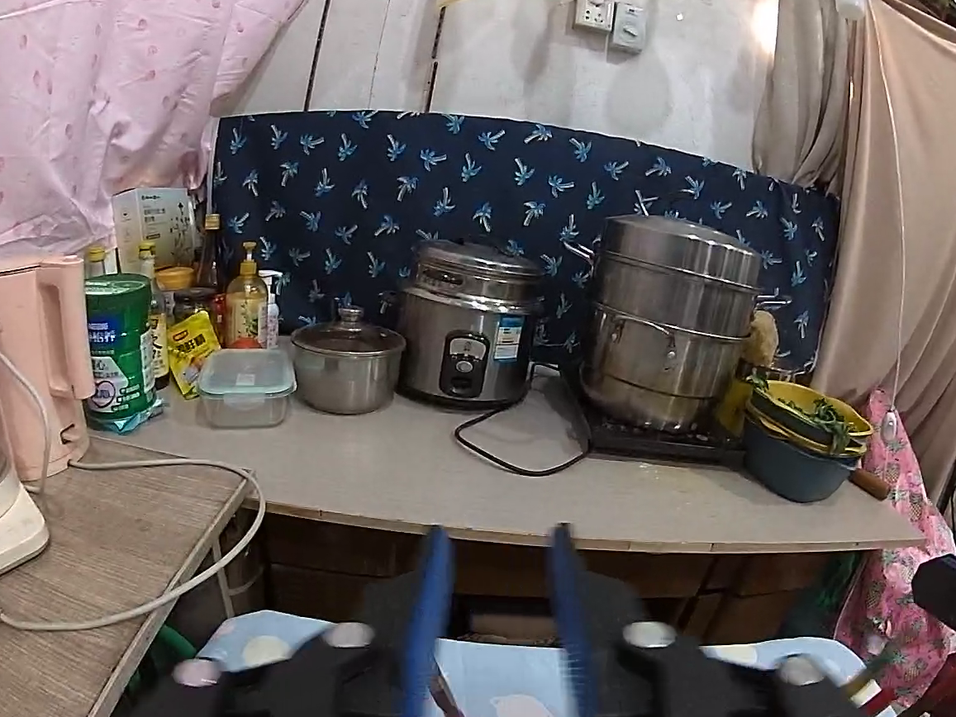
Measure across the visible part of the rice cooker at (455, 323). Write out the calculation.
Real size ≈ 22.9 cm
Edge pixels: (399, 318), (534, 330)
Size in the image = √((534 − 399)² + (330 − 318)²) = 136 px
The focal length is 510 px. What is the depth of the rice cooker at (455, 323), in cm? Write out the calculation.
Distance = focal length × real size / size in the image = 510 × 22.9 / 136 = 85.9 cm
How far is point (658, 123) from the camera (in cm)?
104.0
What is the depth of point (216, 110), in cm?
85.0
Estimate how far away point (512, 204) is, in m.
0.990
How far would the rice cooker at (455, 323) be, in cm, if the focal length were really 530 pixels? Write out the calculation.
Distance = focal length × real size / size in the image = 530 × 22.9 / 136 = 89.2 cm
